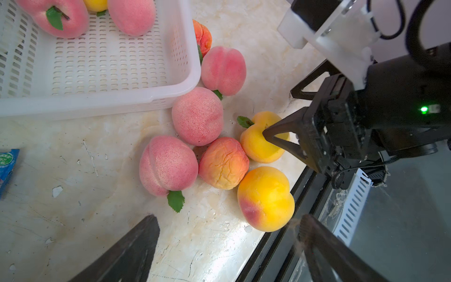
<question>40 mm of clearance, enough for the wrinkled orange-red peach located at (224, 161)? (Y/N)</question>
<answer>N</answer>
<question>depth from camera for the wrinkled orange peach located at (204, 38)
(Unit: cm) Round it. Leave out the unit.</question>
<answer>29</answer>
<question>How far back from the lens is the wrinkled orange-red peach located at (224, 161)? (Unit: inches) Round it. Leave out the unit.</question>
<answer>8</answer>
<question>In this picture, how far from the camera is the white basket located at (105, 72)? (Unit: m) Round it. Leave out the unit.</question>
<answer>0.27</answer>
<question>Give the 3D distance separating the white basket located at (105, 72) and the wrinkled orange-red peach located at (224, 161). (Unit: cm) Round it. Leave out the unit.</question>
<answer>25</answer>
